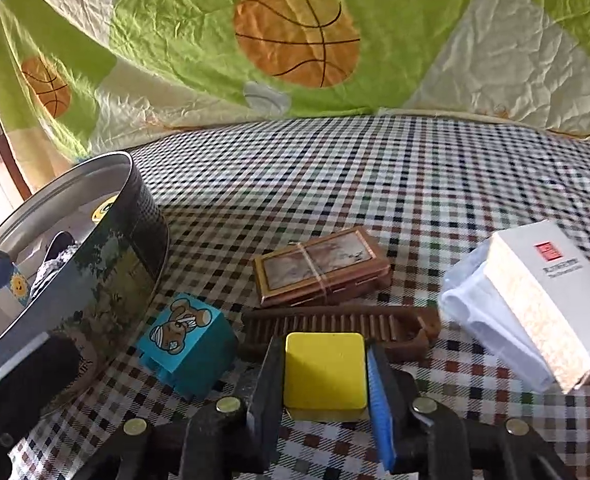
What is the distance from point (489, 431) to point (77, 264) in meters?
0.192

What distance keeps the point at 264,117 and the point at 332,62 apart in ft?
0.456

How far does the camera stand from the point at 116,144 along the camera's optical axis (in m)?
0.506

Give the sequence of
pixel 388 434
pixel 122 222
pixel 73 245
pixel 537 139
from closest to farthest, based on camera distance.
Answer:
pixel 388 434
pixel 122 222
pixel 73 245
pixel 537 139

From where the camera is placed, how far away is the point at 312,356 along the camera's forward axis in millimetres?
104

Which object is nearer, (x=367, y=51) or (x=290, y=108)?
(x=367, y=51)

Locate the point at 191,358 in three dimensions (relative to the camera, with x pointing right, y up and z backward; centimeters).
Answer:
(-4.7, -5.2, -12.8)

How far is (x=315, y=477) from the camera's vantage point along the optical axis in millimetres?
101

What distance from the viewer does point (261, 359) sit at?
148 millimetres

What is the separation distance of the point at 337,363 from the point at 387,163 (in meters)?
0.232

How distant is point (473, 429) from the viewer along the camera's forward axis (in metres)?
0.061

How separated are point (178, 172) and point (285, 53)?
7.91 inches

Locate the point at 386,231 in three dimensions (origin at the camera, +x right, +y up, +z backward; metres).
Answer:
(0.063, 0.006, -0.212)

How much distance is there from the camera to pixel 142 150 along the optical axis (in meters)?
0.498

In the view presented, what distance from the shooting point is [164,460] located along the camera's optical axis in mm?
62

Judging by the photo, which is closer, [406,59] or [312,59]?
[406,59]

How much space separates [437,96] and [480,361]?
34.0cm

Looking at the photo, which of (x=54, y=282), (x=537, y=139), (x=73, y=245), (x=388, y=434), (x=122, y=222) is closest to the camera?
(x=388, y=434)

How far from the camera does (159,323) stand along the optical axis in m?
0.143

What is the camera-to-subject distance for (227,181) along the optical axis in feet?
1.043

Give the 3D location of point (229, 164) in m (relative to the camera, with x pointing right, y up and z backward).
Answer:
(-0.077, 0.088, -0.351)

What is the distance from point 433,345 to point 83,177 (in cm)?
38.2

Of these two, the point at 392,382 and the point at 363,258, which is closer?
the point at 392,382
